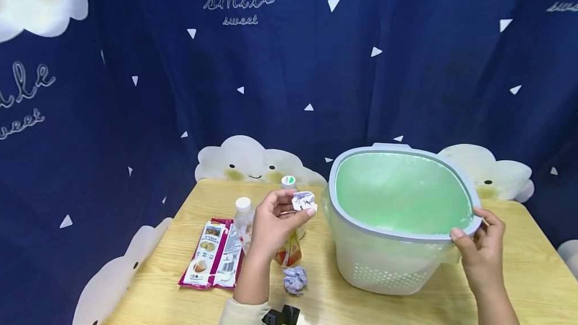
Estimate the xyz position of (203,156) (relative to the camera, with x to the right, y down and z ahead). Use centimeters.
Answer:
(-28.0, -2.1, 88.2)

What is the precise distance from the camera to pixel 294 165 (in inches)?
32.65

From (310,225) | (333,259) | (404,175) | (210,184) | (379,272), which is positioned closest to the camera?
(379,272)

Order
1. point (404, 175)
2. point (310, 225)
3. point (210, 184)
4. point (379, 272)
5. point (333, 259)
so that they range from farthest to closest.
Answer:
point (210, 184) > point (310, 225) > point (333, 259) > point (404, 175) > point (379, 272)

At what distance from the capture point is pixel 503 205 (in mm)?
834

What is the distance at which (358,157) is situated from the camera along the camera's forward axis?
0.593m

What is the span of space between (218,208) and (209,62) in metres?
0.464

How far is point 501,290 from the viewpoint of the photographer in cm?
39.4

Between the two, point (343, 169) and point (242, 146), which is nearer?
point (343, 169)

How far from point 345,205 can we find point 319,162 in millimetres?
207

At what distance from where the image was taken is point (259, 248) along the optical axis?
1.318ft

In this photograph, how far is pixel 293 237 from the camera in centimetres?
61.0

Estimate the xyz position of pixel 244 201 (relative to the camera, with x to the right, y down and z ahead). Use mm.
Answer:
(-92, 88, 564)

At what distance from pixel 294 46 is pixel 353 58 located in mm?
130

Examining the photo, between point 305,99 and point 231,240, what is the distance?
18.02 inches

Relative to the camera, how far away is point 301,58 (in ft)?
1.925

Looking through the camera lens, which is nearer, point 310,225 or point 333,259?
point 333,259

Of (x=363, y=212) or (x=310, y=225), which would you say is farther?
(x=310, y=225)

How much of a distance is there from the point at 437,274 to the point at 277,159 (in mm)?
503

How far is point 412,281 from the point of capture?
0.548 m

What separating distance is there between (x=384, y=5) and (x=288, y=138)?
0.403m

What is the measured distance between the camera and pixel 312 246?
720mm

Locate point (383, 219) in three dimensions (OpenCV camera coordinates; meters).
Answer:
(0.215, 0.145, 0.636)
